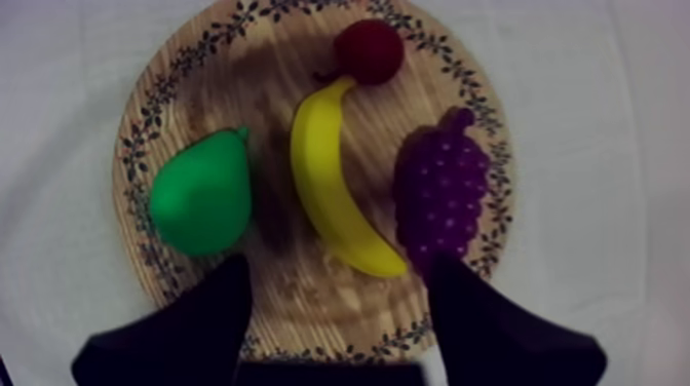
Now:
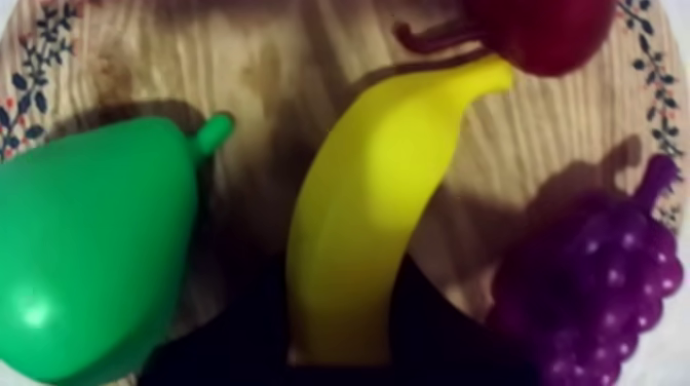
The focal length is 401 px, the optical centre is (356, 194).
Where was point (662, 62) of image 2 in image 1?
[462, 64]
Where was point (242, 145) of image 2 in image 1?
[257, 136]
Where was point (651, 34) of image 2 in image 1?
[451, 52]
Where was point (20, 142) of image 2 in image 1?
[145, 141]
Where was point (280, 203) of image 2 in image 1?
[276, 161]
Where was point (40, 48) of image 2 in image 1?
[157, 96]
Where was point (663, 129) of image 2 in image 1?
[474, 99]
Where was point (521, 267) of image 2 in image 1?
[397, 176]
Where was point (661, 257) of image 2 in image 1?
[467, 150]
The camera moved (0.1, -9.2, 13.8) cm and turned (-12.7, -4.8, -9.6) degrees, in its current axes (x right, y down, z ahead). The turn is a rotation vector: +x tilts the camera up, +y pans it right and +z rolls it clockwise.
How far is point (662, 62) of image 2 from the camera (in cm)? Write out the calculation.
Same point in image 1: (462, 64)
Lens distortion: too large to triangulate
Estimated depth ≈ 12.5 cm
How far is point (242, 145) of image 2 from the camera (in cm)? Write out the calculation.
Same point in image 1: (257, 136)
Lens distortion: small
Without the rotation = (257, 136) rotated by (12.7, 4.8, 9.6) degrees = (306, 29)
Disparity in y = 29 - 145 = -116 px
Pixels from centre = 29 - 194 = -165 px
Depth = (focal length · move down - pixels from centre · move ahead) / disparity = (401 · (-9.2) - (-165) · 13.8) / (-116) = (-3689.2 - (-2277)) / (-116) = -1412.2 / (-116) = 12.2 cm
